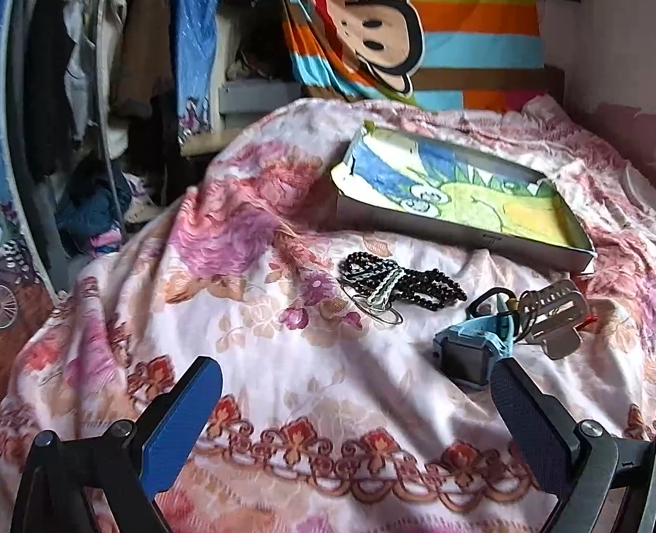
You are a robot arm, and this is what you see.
- Where in the image do you see any bedspread, and how far from the camera (in cm)?
= (x=309, y=402), 19.3 centimeters
- Where in the image can you see a striped monkey blanket?
= (x=413, y=18)
- Does the shallow box at (x=461, y=230) fall at a range of less than 70 centimeters from the camera?
= Yes
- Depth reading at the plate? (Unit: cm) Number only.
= Can't see any plate
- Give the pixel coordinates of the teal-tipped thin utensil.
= Teal-tipped thin utensil not visible
- Is the surface at (x=587, y=198) out past 30 centimeters from the camera?
= Yes
- Tell me the distance from the camera to the light blue watch. (Unit: cm) Number only.
= 19.1
